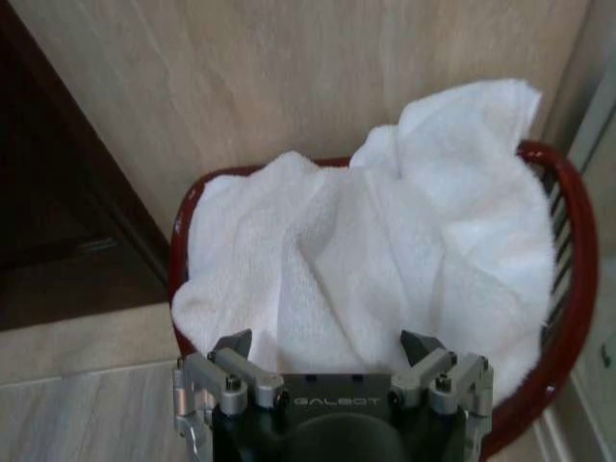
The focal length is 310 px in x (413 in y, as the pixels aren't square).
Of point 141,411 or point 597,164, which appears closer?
point 597,164

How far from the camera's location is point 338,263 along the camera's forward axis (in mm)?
262

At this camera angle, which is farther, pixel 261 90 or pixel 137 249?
pixel 137 249

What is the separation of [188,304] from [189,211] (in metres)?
0.106

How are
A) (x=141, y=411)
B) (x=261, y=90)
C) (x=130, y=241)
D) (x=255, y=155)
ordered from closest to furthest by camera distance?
(x=261, y=90) < (x=255, y=155) < (x=130, y=241) < (x=141, y=411)

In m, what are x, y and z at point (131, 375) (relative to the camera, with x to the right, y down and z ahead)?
(-0.427, 0.251, 0.723)

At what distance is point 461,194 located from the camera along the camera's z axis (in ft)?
0.859

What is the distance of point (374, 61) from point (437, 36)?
5.8 cm

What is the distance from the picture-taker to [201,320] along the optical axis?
285 millimetres

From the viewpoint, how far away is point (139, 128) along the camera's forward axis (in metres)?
0.336

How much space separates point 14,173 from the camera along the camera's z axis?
0.497 m

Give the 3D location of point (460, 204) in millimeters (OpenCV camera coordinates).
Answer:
(125, -19, 258)

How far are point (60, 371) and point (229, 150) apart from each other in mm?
751

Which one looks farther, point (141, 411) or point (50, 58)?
point (141, 411)

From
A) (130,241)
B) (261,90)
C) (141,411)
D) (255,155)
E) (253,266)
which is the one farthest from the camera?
(141,411)

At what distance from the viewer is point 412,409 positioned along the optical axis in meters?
0.126

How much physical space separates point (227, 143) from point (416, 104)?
0.205m

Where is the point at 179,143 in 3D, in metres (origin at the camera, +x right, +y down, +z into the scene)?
(-0.150, -0.077, 0.349)

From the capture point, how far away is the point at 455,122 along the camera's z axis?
0.920ft

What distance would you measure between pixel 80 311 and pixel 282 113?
2.446ft

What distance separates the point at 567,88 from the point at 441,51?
128 mm

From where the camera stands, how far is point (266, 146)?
354 millimetres

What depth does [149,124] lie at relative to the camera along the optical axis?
1.097 feet
